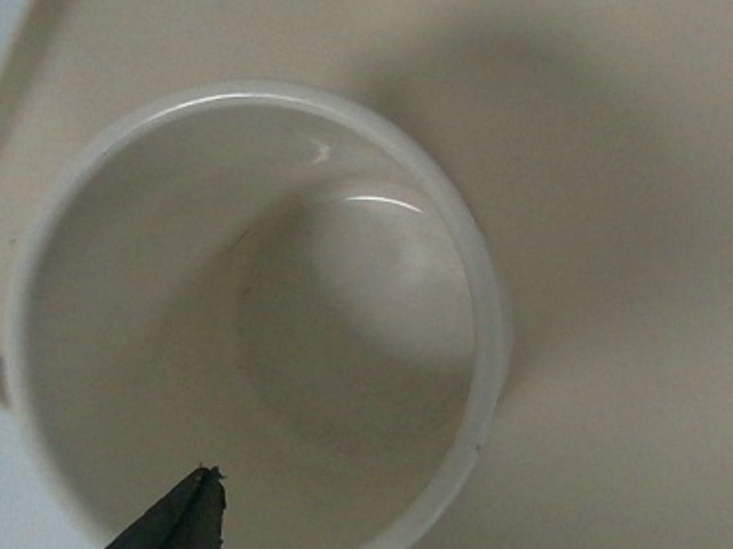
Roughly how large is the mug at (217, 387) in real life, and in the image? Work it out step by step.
True size ≈ 9.2 cm
Endpoints: (99, 536), (414, 142)
Size in pixels = √((414 - 99)² + (536 - 142)²) = 504 px
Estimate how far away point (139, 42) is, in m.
0.234
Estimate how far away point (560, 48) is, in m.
0.218
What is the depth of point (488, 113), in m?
0.221
